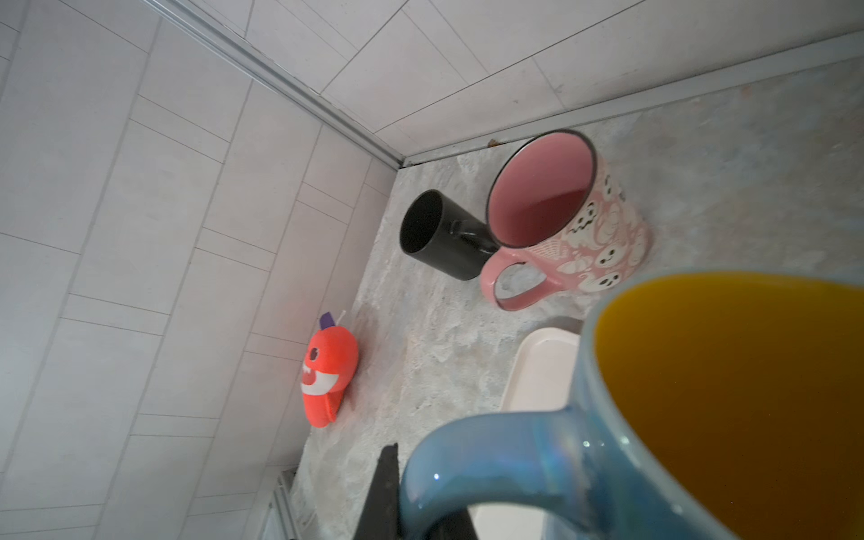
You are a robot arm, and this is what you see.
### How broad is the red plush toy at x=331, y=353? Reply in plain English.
Just about 3.4 inches.

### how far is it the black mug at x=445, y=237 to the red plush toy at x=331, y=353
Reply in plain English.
Roughly 11.6 inches.

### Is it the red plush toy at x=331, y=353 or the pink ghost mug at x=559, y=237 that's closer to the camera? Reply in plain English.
Pretty sure it's the pink ghost mug.

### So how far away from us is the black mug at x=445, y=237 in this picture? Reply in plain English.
Roughly 13.6 inches from the viewpoint.

